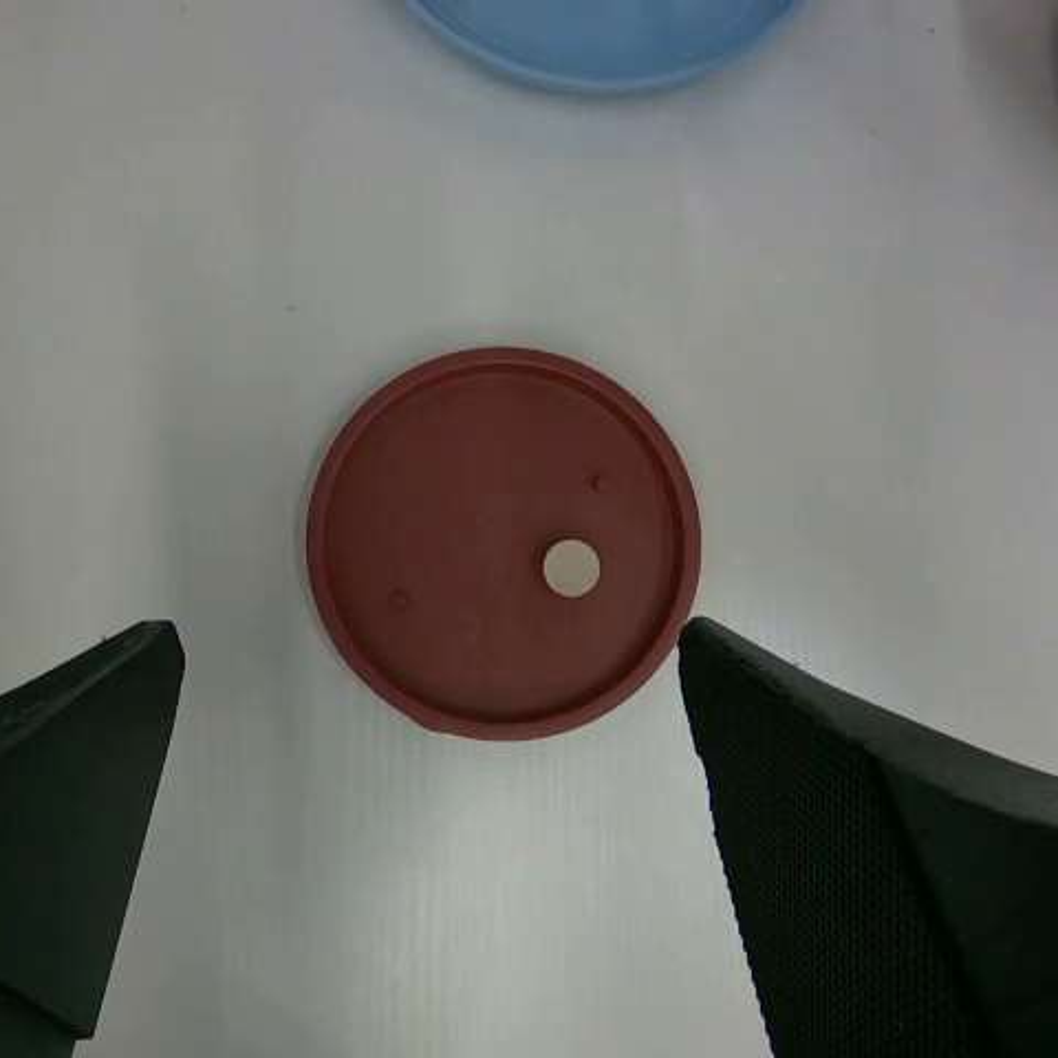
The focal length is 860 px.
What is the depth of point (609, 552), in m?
0.321
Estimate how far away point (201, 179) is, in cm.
33.4
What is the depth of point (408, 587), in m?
0.319
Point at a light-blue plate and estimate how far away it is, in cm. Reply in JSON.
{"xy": [578, 45], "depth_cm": 33.9}
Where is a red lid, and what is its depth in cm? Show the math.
Location: (490, 457)
Endpoints: (307, 544), (697, 544)
Apparent span = 697 - 307 = 390 px
Real span ≈ 14.3 cm
Depth = focal length × real span / apparent span = 860 × 14.3 / 390 = 31.5 cm
